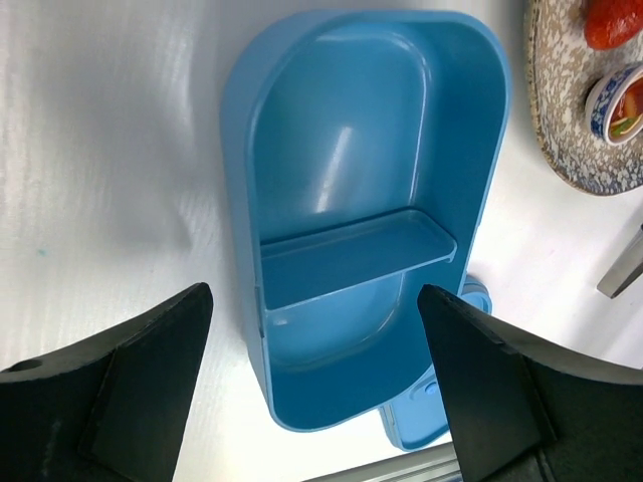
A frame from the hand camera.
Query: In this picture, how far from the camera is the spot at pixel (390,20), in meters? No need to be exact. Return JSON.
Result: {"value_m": 0.11}
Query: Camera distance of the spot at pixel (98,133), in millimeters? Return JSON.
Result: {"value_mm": 127}
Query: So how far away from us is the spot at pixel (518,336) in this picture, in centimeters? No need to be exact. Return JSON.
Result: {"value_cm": 9}
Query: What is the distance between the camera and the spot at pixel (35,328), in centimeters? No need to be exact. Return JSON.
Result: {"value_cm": 15}
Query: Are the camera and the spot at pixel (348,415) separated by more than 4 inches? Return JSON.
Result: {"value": true}
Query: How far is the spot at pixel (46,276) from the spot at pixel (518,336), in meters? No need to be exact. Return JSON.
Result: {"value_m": 0.16}
